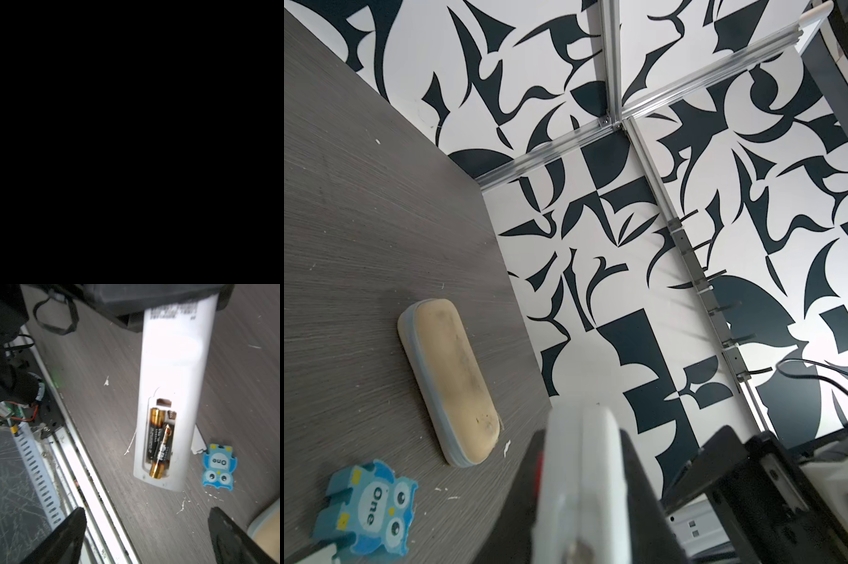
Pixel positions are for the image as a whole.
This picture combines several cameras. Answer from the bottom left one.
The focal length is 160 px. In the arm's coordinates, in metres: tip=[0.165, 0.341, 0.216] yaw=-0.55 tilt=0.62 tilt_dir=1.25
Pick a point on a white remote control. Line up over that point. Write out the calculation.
White remote control: pixel (176, 356)
Going straight down, the gripper lands at: (163, 469)
Offset right in the image: about 0.020 m
Offset up in the image: about 0.096 m
Image right, in the arm's axes = (cos(yaw), sin(yaw)) = (cos(-0.55), sin(-0.55)) = (0.853, -0.523)
Image up, in the arm's axes = (-sin(yaw), cos(yaw)) = (0.523, 0.853)
Move = offset right * image right + offset up * image up = 0.020 * (0.853, -0.523) + 0.096 * (0.523, 0.853) = (0.067, 0.071) m
Goal = tip + move = (0.165, 0.341) + (0.067, 0.071) = (0.232, 0.412) m
Length of the move = sqrt(0.067^2 + 0.071^2) = 0.098 m
Lined up to begin with (within 0.02 m)? 0.098 >= 0.02, so no
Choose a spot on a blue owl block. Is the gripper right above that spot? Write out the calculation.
Blue owl block: pixel (219, 468)
Going straight down, the gripper lands at: (163, 469)
Offset right in the image: about 0.094 m
Offset up in the image: about 0.005 m
Image right, in the arm's axes = (cos(yaw), sin(yaw)) = (cos(-0.55), sin(-0.55)) = (0.853, -0.523)
Image up, in the arm's axes = (-sin(yaw), cos(yaw)) = (0.523, 0.853)
Move = offset right * image right + offset up * image up = 0.094 * (0.853, -0.523) + 0.005 * (0.523, 0.853) = (0.083, -0.045) m
Goal = tip + move = (0.165, 0.341) + (0.083, -0.045) = (0.248, 0.296) m
Length of the move = sqrt(0.083^2 + (-0.045)^2) = 0.094 m
Lined up (within 0.02 m)? 0.094 >= 0.02, so no
